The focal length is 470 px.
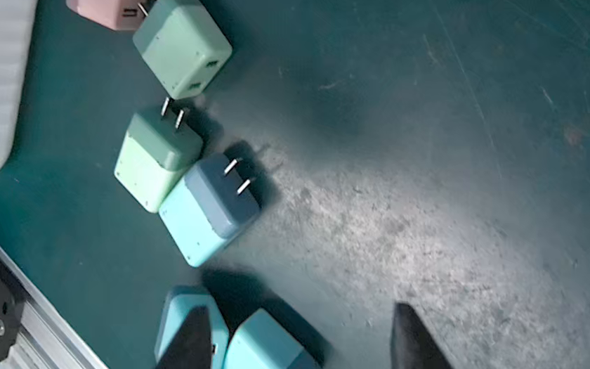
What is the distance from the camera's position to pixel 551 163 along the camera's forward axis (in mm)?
202

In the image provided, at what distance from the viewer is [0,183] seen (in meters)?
0.401

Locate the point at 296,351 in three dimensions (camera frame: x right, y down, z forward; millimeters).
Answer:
(1, 79, 276)

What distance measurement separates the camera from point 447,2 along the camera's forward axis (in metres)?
0.204

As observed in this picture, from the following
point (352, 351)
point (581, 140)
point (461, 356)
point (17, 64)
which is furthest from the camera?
point (17, 64)

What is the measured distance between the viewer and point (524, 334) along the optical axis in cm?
22.6

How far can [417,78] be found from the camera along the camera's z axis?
8.61 inches

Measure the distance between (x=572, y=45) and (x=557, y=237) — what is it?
0.247 feet

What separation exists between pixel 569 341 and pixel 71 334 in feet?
1.106

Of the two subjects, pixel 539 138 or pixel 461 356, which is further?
pixel 461 356

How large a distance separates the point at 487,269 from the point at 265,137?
125 millimetres

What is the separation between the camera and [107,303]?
1.188ft

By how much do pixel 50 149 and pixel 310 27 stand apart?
0.772 feet

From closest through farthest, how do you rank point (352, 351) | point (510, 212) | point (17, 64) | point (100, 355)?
point (510, 212)
point (352, 351)
point (17, 64)
point (100, 355)

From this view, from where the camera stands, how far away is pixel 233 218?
0.260m

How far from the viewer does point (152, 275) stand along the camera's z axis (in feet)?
1.092

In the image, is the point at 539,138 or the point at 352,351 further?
the point at 352,351

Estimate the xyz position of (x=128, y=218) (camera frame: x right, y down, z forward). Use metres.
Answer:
(-0.114, 0.019, 0.333)

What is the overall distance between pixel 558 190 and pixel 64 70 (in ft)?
1.047

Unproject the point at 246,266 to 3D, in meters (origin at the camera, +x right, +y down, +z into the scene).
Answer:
(-0.028, 0.041, 0.292)

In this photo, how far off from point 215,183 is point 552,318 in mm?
168

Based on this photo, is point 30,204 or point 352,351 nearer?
point 352,351

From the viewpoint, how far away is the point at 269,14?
24.7 centimetres
